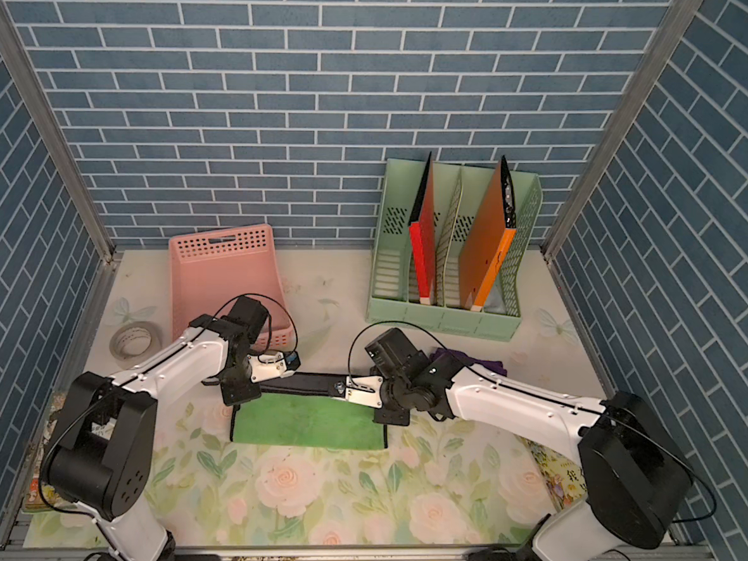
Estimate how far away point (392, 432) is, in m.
0.899
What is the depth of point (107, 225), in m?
1.205
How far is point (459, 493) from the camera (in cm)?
84.1
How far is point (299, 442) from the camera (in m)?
0.878
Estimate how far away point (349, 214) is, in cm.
117.8
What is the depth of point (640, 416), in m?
0.475
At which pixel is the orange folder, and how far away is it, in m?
(481, 264), 0.935 m
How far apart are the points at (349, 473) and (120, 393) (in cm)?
51.1
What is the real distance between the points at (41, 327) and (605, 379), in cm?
123.5
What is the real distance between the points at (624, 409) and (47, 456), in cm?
59.1
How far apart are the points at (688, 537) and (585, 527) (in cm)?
49.2
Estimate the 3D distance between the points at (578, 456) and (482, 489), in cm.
44.2
